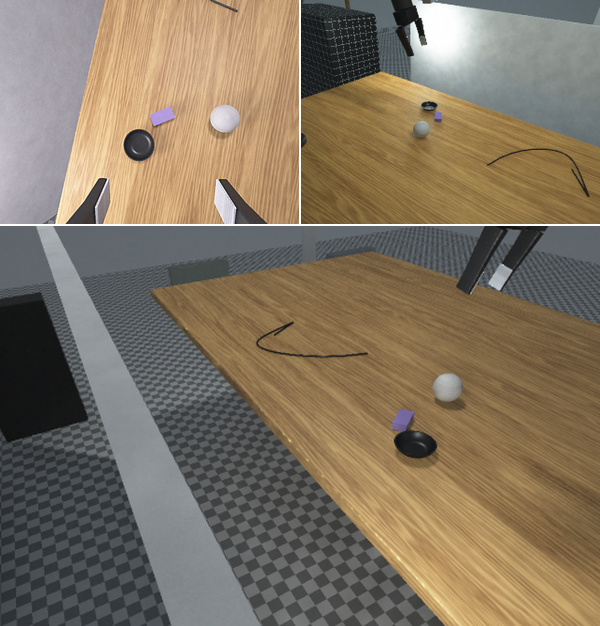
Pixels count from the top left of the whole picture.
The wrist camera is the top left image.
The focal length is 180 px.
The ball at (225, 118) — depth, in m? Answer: Estimated at 0.368 m.
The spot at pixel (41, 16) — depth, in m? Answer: Estimated at 0.653 m.
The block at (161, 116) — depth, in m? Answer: Estimated at 0.438 m.
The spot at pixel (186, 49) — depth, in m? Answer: Estimated at 0.457 m.
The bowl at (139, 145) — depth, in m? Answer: Estimated at 0.455 m.
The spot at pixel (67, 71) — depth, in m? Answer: Estimated at 0.842 m.
